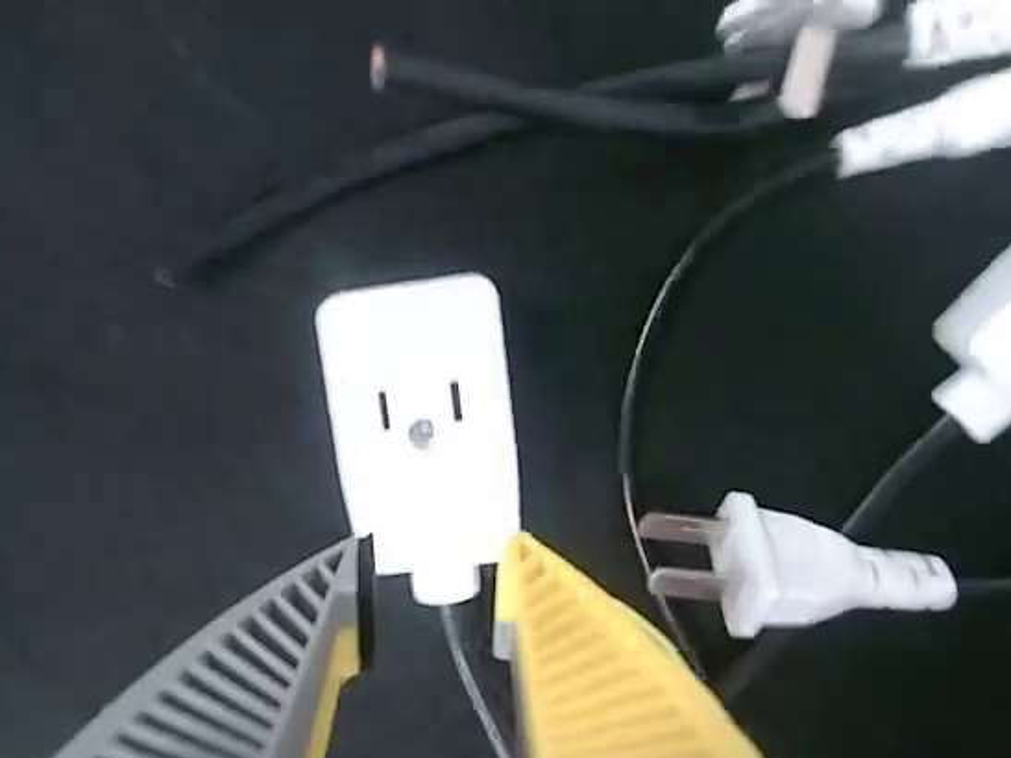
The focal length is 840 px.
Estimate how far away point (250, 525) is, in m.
0.167
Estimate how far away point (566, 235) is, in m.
0.155
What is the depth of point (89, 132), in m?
0.158
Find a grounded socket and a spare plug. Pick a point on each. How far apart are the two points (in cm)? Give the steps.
Grounded socket: pixel (416, 405), depth ≈ 14.1 cm
Spare plug: pixel (780, 568), depth ≈ 14.4 cm
Offset across the image ≈ 6.8 cm
Depth offset = 14.4 - 14.1 = 0.3 cm
Total distance = √(offset across the image² + depth offset²) = √(6.8² + 0.3²) = 6.8 cm
